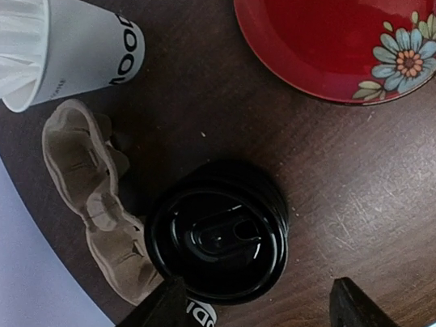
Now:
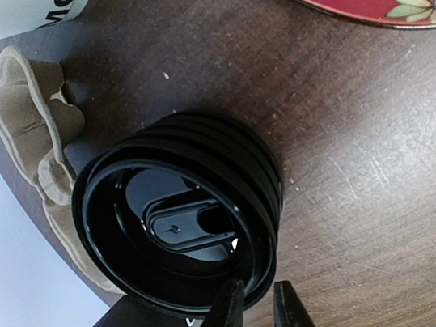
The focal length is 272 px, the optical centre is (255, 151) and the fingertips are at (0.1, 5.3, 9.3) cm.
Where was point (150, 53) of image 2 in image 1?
[191, 117]
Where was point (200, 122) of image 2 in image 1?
[235, 166]
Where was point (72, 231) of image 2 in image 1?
[111, 252]
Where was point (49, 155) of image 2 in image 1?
[100, 189]
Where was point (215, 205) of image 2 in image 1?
[247, 220]
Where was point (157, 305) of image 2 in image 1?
[198, 296]
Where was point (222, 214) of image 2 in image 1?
[251, 225]
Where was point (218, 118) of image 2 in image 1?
[245, 165]
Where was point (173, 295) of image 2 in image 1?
[210, 287]
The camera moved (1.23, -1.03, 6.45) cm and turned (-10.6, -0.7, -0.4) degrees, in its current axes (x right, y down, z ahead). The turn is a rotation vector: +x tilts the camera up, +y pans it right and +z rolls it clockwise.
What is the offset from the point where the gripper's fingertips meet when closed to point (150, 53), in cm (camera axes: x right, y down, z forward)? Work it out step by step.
In image 1: (191, 117)
Lens distortion: too large to triangulate
Depth: about 14.6 cm
Right of the camera: about -6.2 cm
Down from the camera: about -5.7 cm
Offset = (right, down, depth) - fingertips = (-6.2, -5.7, 14.6) - (0.1, 5.3, 9.3) = (-6.3, -11.0, 5.3) cm
If I closed now, would that point be between the fingertips? no
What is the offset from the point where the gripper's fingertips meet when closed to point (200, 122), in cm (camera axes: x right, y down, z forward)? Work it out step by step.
In image 1: (235, 166)
Lens distortion: small
Without the rotation = (235, 166) rotated by (10.6, 0.7, 0.4) degrees = (238, 115)
Shift in x = 238 - 200 = 38 px
Pixels from centre = 238 - 255 = -17 px
Depth = (focal length * move right - pixels from centre * move ahead) / shift = (272 * 1.23 - (-17) * 6.45) / 38 = (334.56 - (-109.65)) / 38 = 444.21 / 38 = 11.7 cm
Right of the camera = (x - centre x) * depth / focal length = (200 - 255) * 11.7 / 272 = -2.4 cm
Down from the camera = (y - centre y) * depth / focal length = (122 - 151) * 11.7 / 272 = -1.2 cm
Offset = (right, down, depth) - fingertips = (-2.4, -1.2, 11.7) - (0.1, 5.3, 9.3) = (-2.5, -6.5, 2.4) cm
If I closed now, would that point be between the fingertips? no
